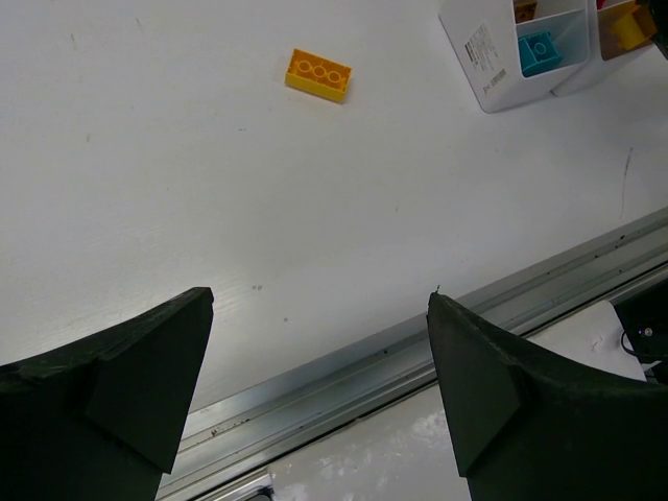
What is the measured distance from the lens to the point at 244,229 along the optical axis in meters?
0.39

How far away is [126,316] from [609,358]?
48.9 cm

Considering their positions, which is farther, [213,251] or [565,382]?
[213,251]

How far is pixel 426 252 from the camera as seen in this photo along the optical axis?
0.43 m

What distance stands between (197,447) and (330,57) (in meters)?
0.41

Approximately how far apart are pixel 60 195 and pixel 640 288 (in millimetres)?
614

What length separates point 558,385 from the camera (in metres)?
0.07

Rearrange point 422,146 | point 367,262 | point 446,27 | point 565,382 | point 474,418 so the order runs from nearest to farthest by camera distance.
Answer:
point 565,382 → point 474,418 → point 367,262 → point 422,146 → point 446,27

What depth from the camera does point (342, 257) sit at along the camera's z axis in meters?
0.41

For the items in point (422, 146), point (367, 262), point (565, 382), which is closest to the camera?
point (565, 382)

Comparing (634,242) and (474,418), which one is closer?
(474,418)

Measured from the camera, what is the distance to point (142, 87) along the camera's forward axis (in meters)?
0.40

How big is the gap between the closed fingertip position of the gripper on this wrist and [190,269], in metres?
0.26

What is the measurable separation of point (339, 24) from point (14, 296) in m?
0.42

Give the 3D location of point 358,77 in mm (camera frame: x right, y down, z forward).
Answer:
(27, -194, 450)

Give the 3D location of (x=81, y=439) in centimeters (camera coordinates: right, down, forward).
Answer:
(-4.6, 3.4, 7.4)

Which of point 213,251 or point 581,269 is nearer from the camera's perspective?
point 213,251

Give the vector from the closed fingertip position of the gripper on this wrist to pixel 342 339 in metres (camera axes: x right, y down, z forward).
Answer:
(0.014, 0.065, 0.244)

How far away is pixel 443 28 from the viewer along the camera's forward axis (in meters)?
0.49

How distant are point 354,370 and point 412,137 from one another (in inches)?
10.04

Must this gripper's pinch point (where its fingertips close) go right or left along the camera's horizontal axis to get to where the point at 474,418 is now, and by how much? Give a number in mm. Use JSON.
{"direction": "right", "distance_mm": 40}

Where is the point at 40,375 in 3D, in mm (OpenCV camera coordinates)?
(-50, 20, 69)

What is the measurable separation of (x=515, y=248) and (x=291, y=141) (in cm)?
26.8

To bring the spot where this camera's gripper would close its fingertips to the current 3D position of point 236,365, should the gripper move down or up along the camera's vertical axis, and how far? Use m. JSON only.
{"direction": "down", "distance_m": 0.084}

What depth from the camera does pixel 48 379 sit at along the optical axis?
0.07m

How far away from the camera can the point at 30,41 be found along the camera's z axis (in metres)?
0.38

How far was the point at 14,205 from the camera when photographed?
0.35 metres
